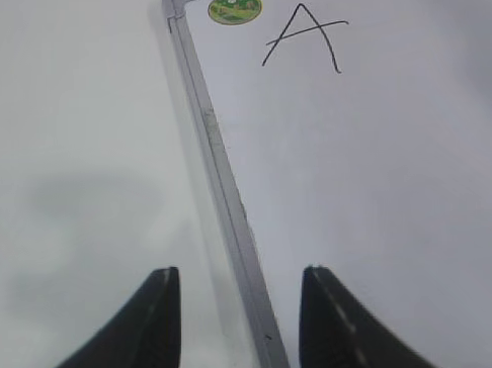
Give the horizontal offset in the image from the fingertips to the board at pixel (380, 141). Round it. Reply in plain English.
That's 5 inches right.
How far does the arm still need to advance before the fingertips are even with the board at pixel (380, 141)? Round it. Reply in plain English.
11 inches.
